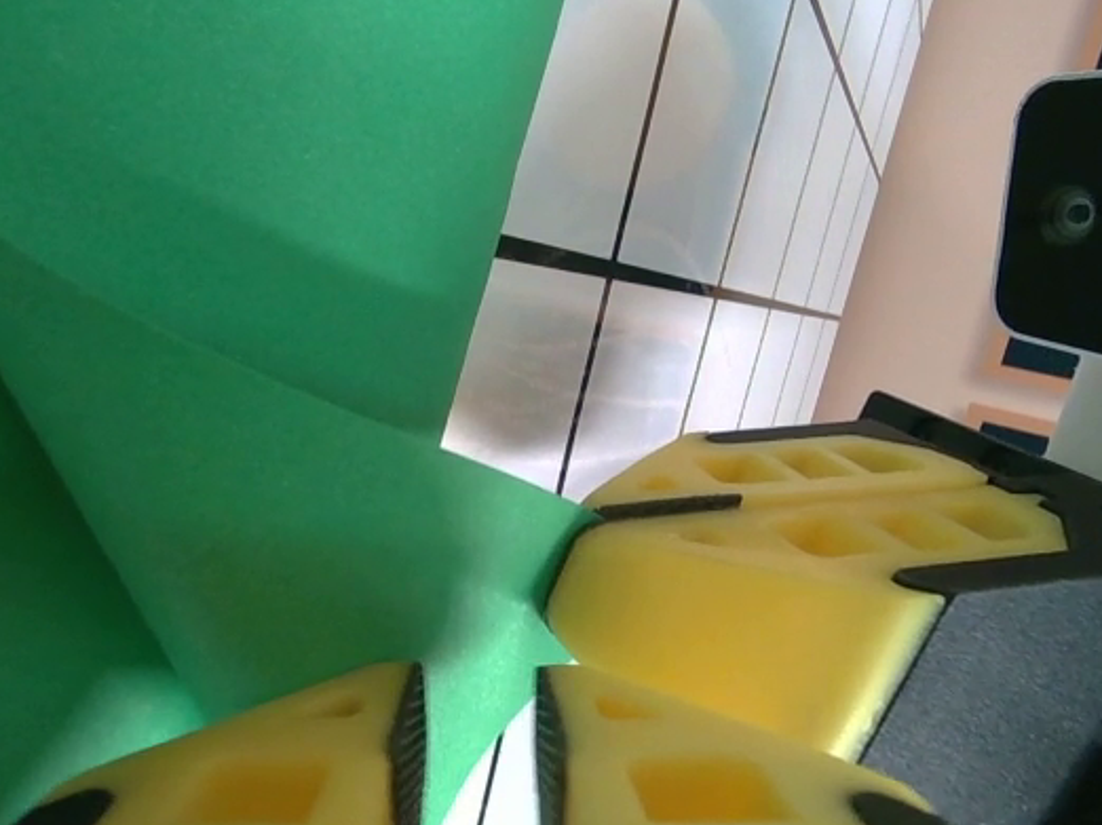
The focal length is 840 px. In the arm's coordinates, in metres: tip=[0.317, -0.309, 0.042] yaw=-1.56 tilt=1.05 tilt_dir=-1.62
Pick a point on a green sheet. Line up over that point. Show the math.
Green sheet: at (193, 138)
Going straight down, the gripper lands at: (413, 669)
Gap right in the image ≈ 0.000 m
Gap up in the image ≈ 0.059 m
Image right, in the arm's axes = (cos(yaw), sin(yaw)) = (cos(-1.56), sin(-1.56)) = (0.011, -1.000)
Image up, in the arm's axes = (-sin(yaw), cos(yaw)) = (1.000, 0.011)
Move = gap right × image right + gap up × image up = 0.000 × (0.011, -1.000) + 0.059 × (1.000, 0.011) = (0.059, 0.001) m
Goal = tip + move = (0.317, -0.309) + (0.059, 0.001) = (0.376, -0.308) m
Length of the move = √(0.059² + 0.001²) = 0.059 m
Lined up already (within 0.02 m)? 0.059 ≥ 0.02, so no
